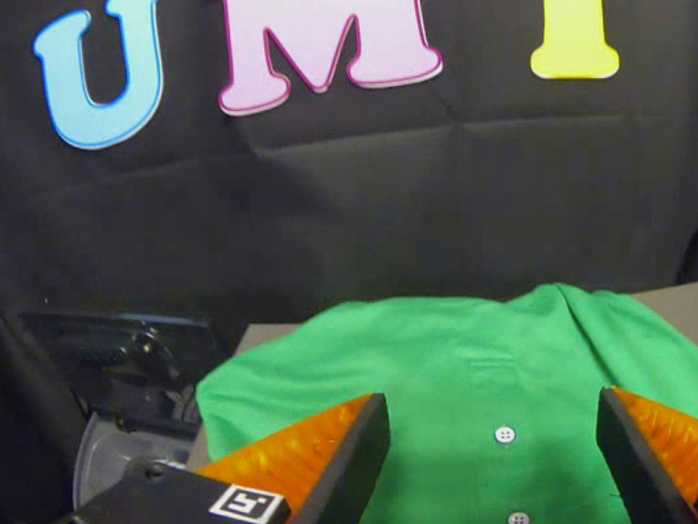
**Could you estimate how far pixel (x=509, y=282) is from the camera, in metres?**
0.790 metres.

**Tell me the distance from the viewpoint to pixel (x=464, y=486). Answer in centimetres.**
16.8 centimetres.

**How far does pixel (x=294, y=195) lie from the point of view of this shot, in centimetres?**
73.0 centimetres.

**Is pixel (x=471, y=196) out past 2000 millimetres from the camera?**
No.

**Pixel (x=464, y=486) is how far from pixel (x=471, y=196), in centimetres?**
61.2 centimetres.

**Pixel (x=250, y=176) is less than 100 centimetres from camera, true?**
Yes.

